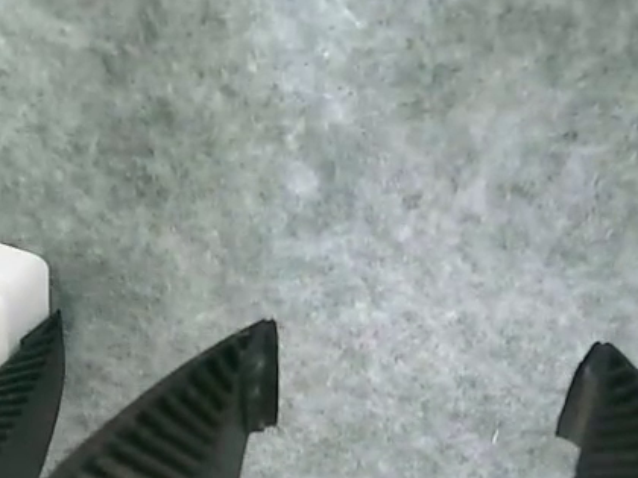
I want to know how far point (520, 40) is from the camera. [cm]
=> 15.5 cm
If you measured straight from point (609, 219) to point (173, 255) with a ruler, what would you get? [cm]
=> 11.2 cm
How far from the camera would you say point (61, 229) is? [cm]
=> 18.1 cm
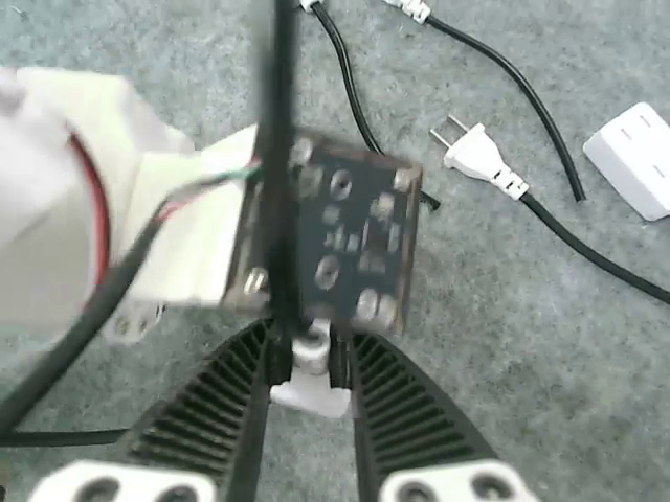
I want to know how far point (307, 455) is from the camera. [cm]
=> 20.6 cm
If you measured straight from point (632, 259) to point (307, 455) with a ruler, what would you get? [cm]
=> 17.4 cm
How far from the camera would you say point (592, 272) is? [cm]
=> 22.2 cm
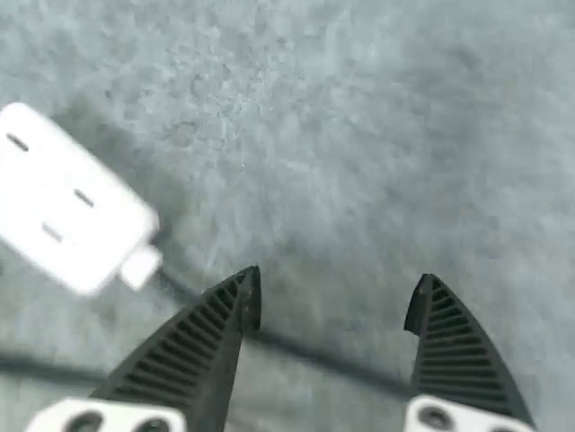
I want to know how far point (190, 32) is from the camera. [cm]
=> 14.7 cm
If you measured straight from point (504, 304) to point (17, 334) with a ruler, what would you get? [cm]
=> 18.0 cm
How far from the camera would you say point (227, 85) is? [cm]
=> 14.9 cm
